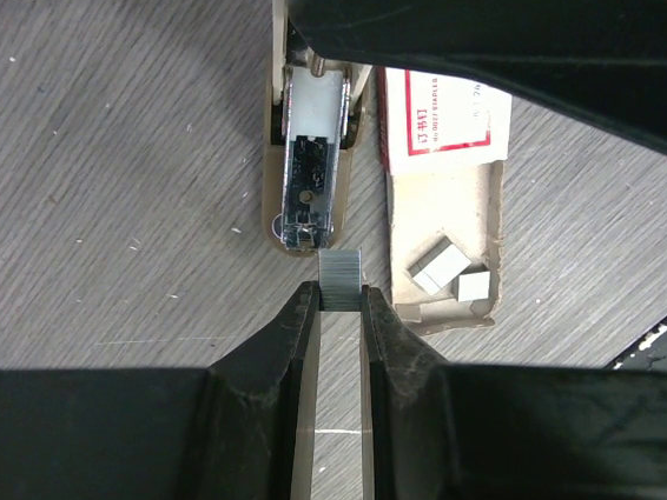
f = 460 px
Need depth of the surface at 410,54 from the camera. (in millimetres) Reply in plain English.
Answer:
66 mm.
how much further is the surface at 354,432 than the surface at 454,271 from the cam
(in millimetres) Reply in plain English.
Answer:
Looks like 40 mm.
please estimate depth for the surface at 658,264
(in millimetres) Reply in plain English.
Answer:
189 mm from the camera.
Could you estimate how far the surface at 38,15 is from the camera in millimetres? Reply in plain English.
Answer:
Depth: 123 mm.
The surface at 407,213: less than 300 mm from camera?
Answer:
Yes
